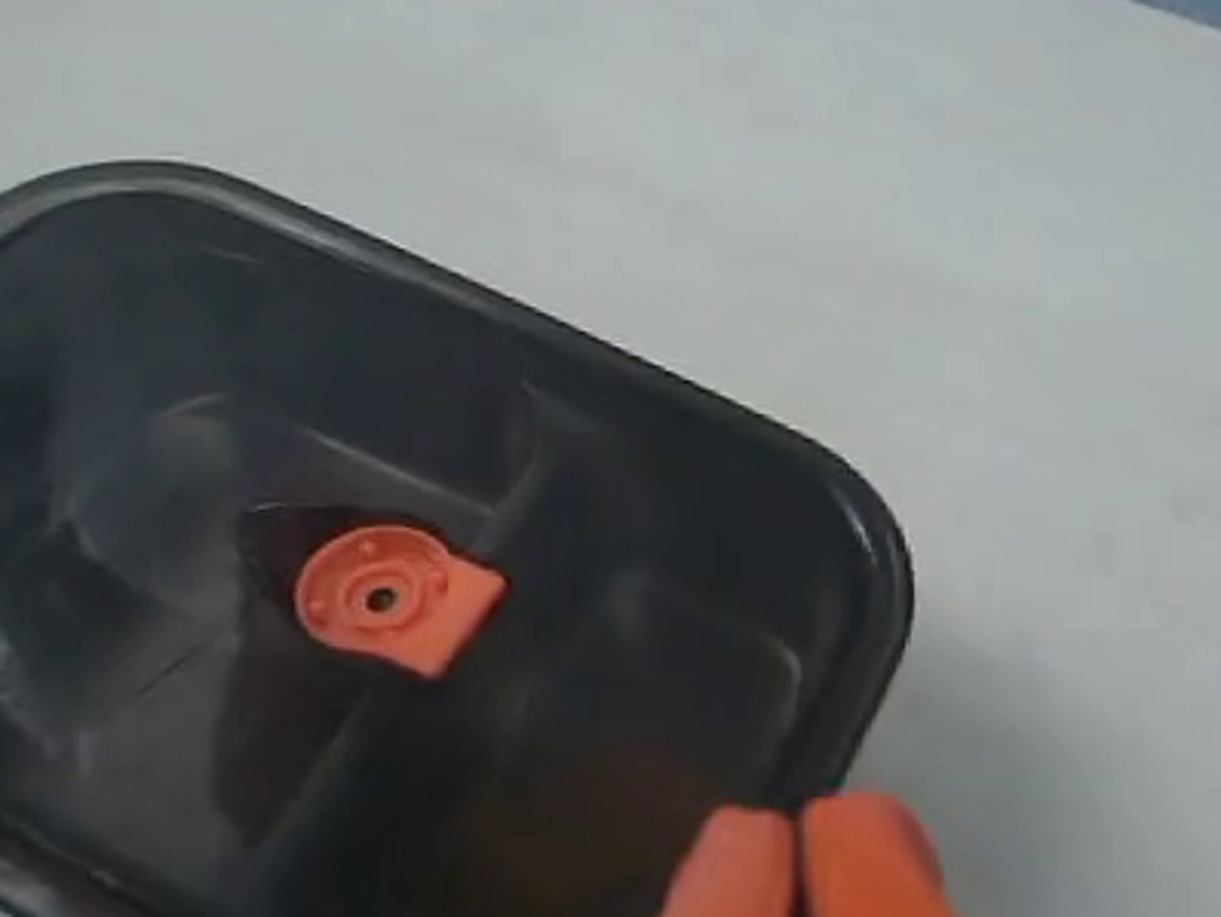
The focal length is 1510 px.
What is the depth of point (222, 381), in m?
0.395
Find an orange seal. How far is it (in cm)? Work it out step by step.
Pixel: (385, 593)
Opposite edges: (314, 553), (466, 640)
Size in the image = sqrt((466 - 314)^2 + (640 - 553)^2) = 175 px
Physical size: about 3.7 cm
Distance = focal length * physical size / size in the image = 1510 * 3.7 / 175 = 31.9 cm
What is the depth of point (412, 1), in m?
0.498
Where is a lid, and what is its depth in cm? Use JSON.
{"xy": [311, 624], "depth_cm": 30.6}
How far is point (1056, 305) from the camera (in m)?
0.447
